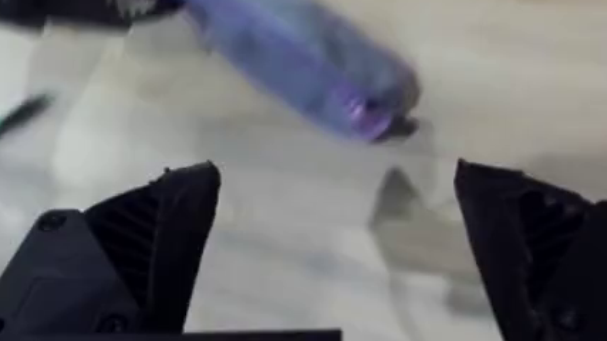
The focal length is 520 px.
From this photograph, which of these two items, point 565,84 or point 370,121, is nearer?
point 370,121

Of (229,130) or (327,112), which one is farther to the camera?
(229,130)

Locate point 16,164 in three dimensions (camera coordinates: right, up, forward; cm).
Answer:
(-28.5, 0.7, 53.6)

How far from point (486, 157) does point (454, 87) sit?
0.059 metres

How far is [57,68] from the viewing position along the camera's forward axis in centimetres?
52.2

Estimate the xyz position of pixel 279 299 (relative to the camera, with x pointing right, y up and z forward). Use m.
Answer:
(-0.020, -0.106, 0.442)

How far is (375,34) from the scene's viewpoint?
41.7 cm

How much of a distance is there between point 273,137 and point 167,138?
4.09 inches

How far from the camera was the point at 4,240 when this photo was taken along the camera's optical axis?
0.540m

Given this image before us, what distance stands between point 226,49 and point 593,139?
11.04 inches

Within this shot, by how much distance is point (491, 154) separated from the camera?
0.386 m

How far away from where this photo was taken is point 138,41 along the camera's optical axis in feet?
1.613

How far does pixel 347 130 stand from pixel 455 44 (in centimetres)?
10.9

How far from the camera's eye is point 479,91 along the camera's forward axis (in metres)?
0.389

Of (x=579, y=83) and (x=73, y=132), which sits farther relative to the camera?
(x=73, y=132)

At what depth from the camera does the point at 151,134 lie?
48.5 cm

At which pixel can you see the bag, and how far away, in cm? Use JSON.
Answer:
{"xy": [299, 46], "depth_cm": 33.5}

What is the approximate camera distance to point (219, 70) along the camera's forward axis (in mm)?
463
